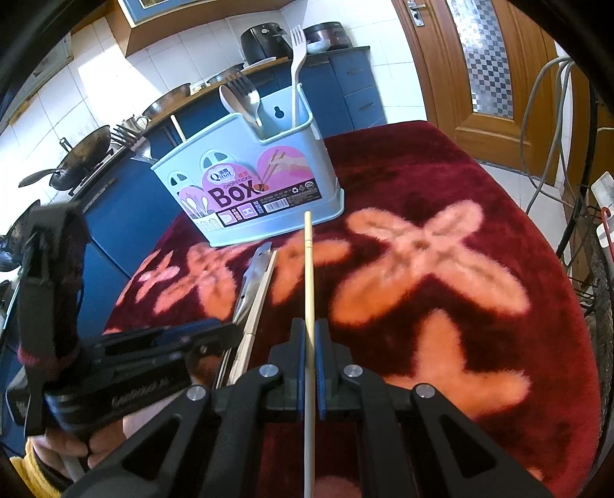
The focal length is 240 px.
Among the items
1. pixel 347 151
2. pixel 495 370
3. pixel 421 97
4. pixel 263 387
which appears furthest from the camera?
pixel 421 97

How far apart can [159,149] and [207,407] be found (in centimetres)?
74.2

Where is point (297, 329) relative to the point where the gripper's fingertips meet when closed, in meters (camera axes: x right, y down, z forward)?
(-0.006, -0.007, -0.022)

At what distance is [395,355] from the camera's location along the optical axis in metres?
0.123

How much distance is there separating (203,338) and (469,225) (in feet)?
0.760

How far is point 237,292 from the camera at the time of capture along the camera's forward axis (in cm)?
21.2

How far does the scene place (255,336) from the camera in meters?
0.171

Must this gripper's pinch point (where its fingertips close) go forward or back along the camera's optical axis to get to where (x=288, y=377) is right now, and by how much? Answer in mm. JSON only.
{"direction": "back", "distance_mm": 53}

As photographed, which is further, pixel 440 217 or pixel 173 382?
pixel 440 217

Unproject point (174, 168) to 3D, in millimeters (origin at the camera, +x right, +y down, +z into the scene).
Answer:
(-145, -107, 212)

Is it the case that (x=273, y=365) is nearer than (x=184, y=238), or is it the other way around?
(x=273, y=365)

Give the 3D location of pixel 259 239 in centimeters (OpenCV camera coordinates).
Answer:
(-5.5, -3.1, 27.0)

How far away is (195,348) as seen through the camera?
12.8 centimetres

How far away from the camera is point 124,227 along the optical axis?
0.538 m

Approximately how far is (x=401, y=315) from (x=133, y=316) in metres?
0.324

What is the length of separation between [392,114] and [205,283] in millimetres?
1579

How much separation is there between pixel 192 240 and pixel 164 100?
675mm

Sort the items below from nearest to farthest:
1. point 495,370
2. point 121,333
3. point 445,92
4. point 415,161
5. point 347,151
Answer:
point 495,370 → point 121,333 → point 415,161 → point 347,151 → point 445,92

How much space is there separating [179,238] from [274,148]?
0.269 meters

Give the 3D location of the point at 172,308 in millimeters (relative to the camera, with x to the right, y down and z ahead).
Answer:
(-154, 49, 234)

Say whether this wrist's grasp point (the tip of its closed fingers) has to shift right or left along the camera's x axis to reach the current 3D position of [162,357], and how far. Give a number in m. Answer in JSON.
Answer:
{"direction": "left", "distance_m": 0.077}

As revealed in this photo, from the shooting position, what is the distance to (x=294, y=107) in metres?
0.196

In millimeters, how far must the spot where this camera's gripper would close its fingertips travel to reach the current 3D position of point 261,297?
75

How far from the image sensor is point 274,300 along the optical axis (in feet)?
0.619

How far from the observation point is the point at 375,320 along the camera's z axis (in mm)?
144

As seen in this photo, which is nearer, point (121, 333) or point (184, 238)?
point (121, 333)

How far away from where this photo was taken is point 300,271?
20.1cm
